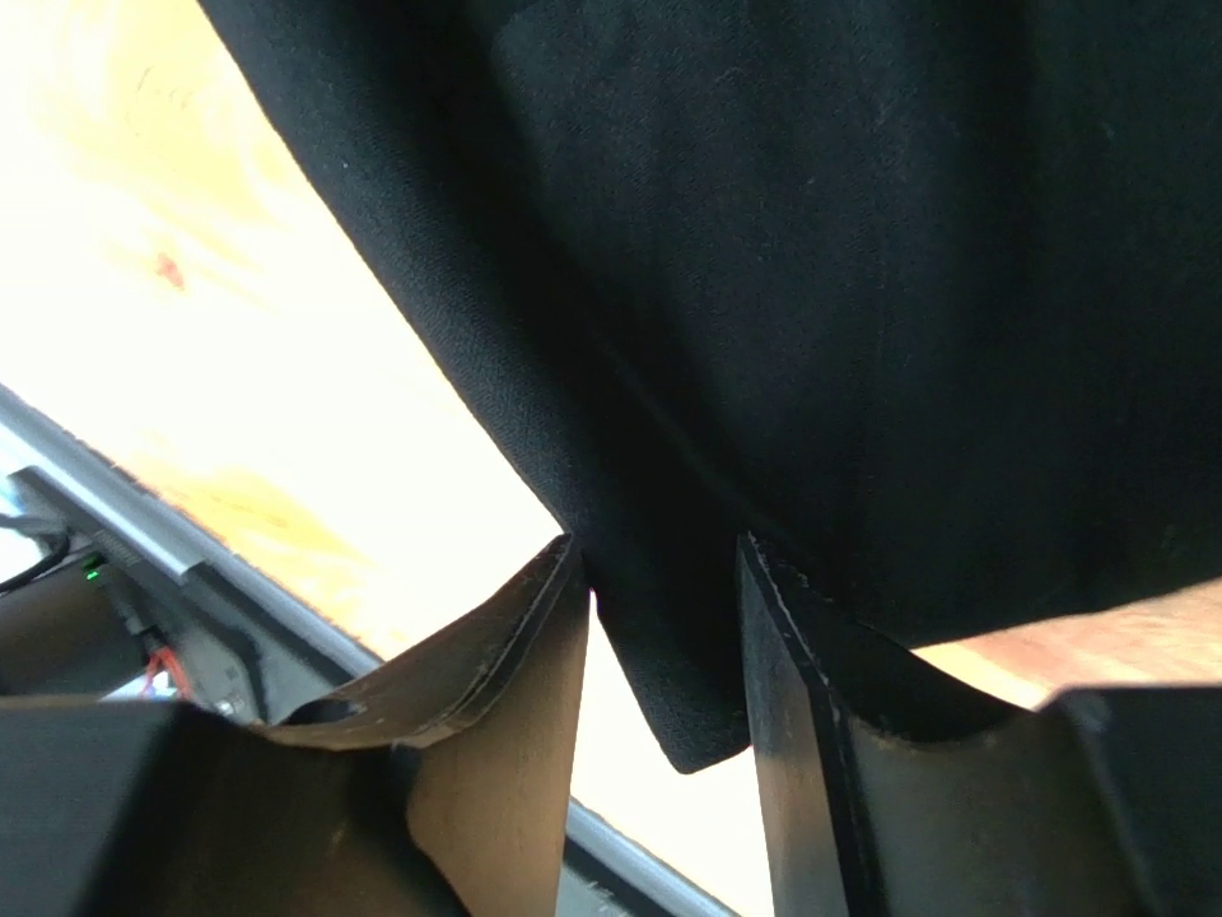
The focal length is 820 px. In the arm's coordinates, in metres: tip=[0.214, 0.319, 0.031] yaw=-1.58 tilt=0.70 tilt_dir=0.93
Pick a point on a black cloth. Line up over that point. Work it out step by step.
Black cloth: at (970, 291)
Where the gripper would land: (665, 550)
Error right in the image ≈ 0.045 m
Error up in the image ≈ 0.053 m
Image right, in the arm's axes = (cos(yaw), sin(yaw)) = (cos(-1.58), sin(-1.58)) = (-0.009, -1.000)
Image up, in the arm's axes = (-sin(yaw), cos(yaw)) = (1.000, -0.009)
Move = error right × image right + error up × image up = 0.045 × (-0.009, -1.000) + 0.053 × (1.000, -0.009) = (0.053, -0.045) m
New position = tip + move = (0.214, 0.319) + (0.053, -0.045) = (0.267, 0.274) m
Length of the move = √(0.053² + (-0.045)²) = 0.070 m
Lined up before the move (within 0.02 m)? 0.070 ≥ 0.02, so no
